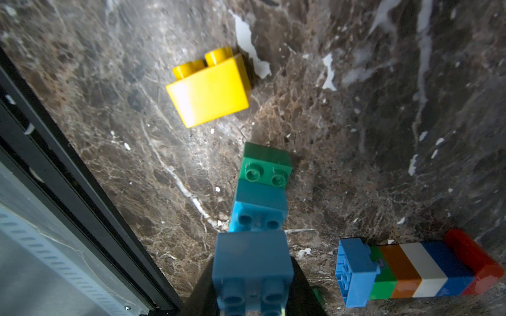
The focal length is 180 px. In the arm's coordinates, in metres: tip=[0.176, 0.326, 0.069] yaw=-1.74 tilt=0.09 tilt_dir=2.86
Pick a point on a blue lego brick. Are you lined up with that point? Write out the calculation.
Blue lego brick: at (251, 254)
Where the gripper would land: (251, 263)
Offset right in the image ≈ 0.000 m
Offset up in the image ≈ 0.023 m
Image right, in the arm's axes = (cos(yaw), sin(yaw)) = (cos(-1.74), sin(-1.74)) = (-0.168, -0.986)
Image up, in the arm's axes = (-sin(yaw), cos(yaw)) = (0.986, -0.168)
Move = offset right × image right + offset up × image up = 0.000 × (-0.168, -0.986) + 0.023 × (0.986, -0.168) = (0.023, -0.004) m
Goal = tip + move = (0.176, 0.326) + (0.023, -0.004) = (0.199, 0.322) m
Distance to move = √(0.023² + (-0.004)²) = 0.023 m
Lined up (within 0.02 m)? 0.023 ≥ 0.02, so no
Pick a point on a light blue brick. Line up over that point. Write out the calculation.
Light blue brick: at (258, 208)
Where the gripper would land: (251, 263)
Offset right in the image ≈ 0.004 m
Offset up in the image ≈ 0.020 m
Image right, in the arm's axes = (cos(yaw), sin(yaw)) = (cos(-1.74), sin(-1.74)) = (-0.168, -0.986)
Image up, in the arm's axes = (-sin(yaw), cos(yaw)) = (0.986, -0.168)
Move = offset right × image right + offset up × image up = 0.004 × (-0.168, -0.986) + 0.020 × (0.986, -0.168) = (0.019, -0.007) m
Goal = tip + move = (0.176, 0.326) + (0.019, -0.007) = (0.195, 0.319) m
Distance to move = √(0.019² + (-0.007)²) = 0.02025 m
Lined up already (within 0.02 m)? 0.02025 ≥ 0.02, so no
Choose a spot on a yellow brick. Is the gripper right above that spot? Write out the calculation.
Yellow brick: at (209, 87)
Where the gripper would land: (251, 263)
Offset right in the image ≈ -0.019 m
Offset up in the image ≈ 0.079 m
Image right, in the arm's axes = (cos(yaw), sin(yaw)) = (cos(-1.74), sin(-1.74)) = (-0.168, -0.986)
Image up, in the arm's axes = (-sin(yaw), cos(yaw)) = (0.986, -0.168)
Move = offset right × image right + offset up × image up = -0.019 × (-0.168, -0.986) + 0.079 × (0.986, -0.168) = (0.081, 0.005) m
Goal = tip + move = (0.176, 0.326) + (0.081, 0.005) = (0.257, 0.331) m
Distance to move = √(0.081² + 0.005²) = 0.081 m
Lined up (within 0.02 m)? 0.081 ≥ 0.02, so no
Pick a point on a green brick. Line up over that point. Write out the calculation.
Green brick: at (264, 166)
Where the gripper would land: (251, 263)
Offset right in the image ≈ 0.007 m
Offset up in the image ≈ 0.034 m
Image right, in the arm's axes = (cos(yaw), sin(yaw)) = (cos(-1.74), sin(-1.74)) = (-0.168, -0.986)
Image up, in the arm's axes = (-sin(yaw), cos(yaw)) = (0.986, -0.168)
Move = offset right × image right + offset up × image up = 0.007 × (-0.168, -0.986) + 0.034 × (0.986, -0.168) = (0.032, -0.013) m
Goal = tip + move = (0.176, 0.326) + (0.032, -0.013) = (0.208, 0.313) m
Distance to move = √(0.032² + (-0.013)²) = 0.035 m
Lined up already (within 0.02 m)? 0.035 ≥ 0.02, so no
